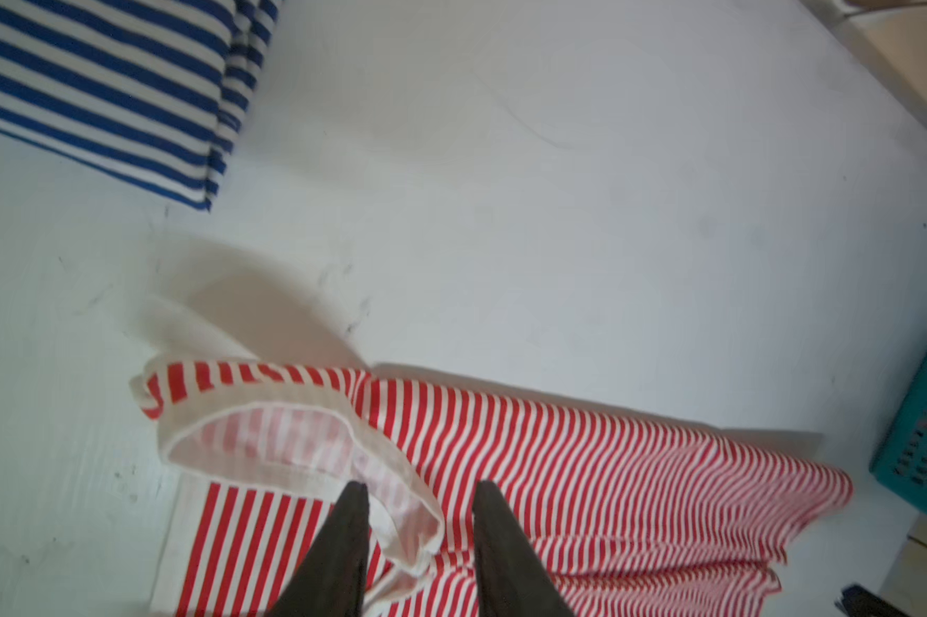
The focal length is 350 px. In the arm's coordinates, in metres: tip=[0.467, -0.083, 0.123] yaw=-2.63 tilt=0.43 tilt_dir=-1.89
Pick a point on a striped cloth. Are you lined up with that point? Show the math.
Striped cloth: at (114, 76)
Spot straight below the gripper: (356, 362)
Error right in the image ≈ -0.086 m
Error up in the image ≈ 0.117 m
Image right, in the arm's axes = (cos(yaw), sin(yaw)) = (cos(-2.63), sin(-2.63)) = (-0.872, -0.490)
Image up, in the arm's axes = (-sin(yaw), cos(yaw)) = (0.490, -0.872)
Move = error right × image right + error up × image up = -0.086 × (-0.872, -0.490) + 0.117 × (0.490, -0.872) = (0.132, -0.060) m
Target = tip + move = (0.467, -0.083) + (0.132, -0.060) = (0.599, -0.143) m
Length of the move = √(0.132² + (-0.060)²) = 0.145 m
Lined up (within 0.02 m)? 0.145 ≥ 0.02, so no
